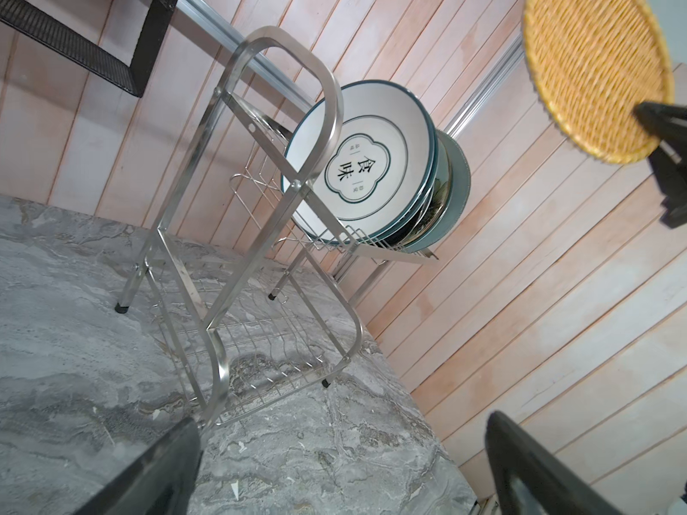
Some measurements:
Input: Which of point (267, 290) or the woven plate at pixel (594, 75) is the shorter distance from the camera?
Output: The woven plate at pixel (594, 75).
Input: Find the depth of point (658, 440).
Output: Approx. 21.9 inches.
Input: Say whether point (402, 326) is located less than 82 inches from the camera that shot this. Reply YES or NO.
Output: YES.
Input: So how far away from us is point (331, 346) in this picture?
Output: Approx. 27.8 inches.
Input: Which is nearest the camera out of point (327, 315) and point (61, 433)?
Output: Point (61, 433).
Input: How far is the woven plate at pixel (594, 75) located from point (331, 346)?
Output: Approx. 24.6 inches.
